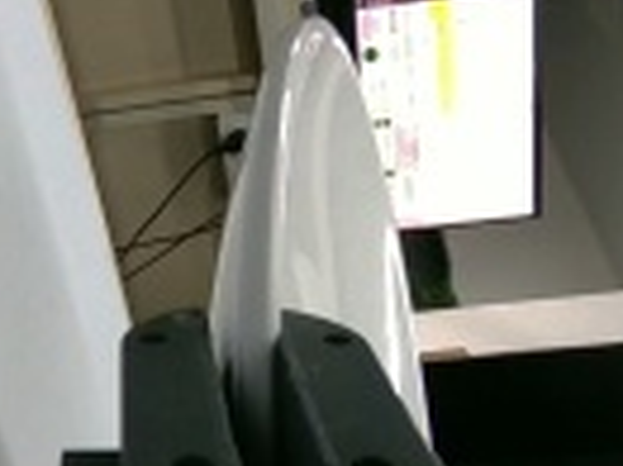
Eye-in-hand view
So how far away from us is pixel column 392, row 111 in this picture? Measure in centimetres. Looks like 191.2 centimetres.
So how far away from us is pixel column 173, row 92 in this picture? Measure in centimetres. Looks like 154.7 centimetres.
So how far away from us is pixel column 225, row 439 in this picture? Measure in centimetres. Looks like 8.5 centimetres.
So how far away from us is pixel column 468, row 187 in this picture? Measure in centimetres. Looks like 198.5 centimetres.
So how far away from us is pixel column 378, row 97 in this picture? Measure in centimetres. Looks like 189.9 centimetres.
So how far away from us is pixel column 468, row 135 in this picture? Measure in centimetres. Looks like 194.6 centimetres.
